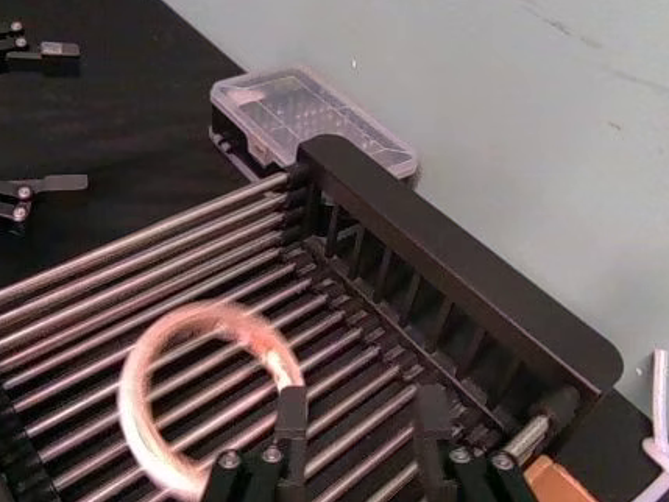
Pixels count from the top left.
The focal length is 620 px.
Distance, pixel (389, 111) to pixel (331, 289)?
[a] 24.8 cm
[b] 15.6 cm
b
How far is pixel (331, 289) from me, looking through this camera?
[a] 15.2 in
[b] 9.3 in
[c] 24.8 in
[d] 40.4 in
a
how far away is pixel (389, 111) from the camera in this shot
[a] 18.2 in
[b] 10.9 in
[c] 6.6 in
a
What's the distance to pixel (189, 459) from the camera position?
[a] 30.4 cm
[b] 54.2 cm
a
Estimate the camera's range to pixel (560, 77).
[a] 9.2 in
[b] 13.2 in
b
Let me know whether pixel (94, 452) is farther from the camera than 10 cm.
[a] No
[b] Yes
b
